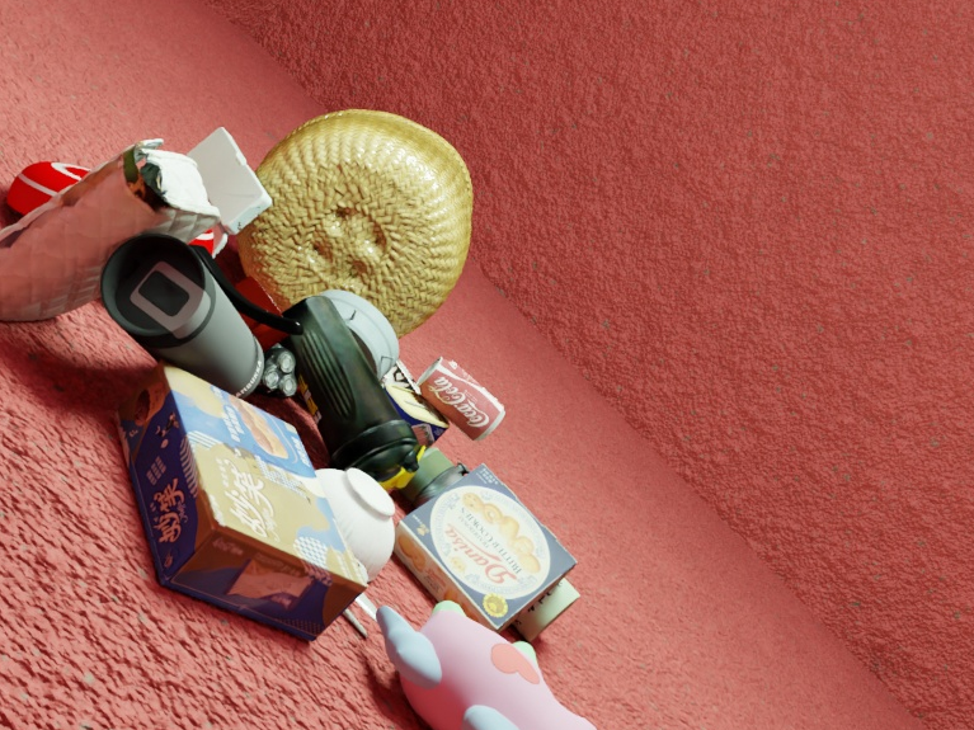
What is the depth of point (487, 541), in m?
1.166
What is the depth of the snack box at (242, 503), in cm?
92.4
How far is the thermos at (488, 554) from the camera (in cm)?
127.6
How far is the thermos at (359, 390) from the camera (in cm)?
123.1
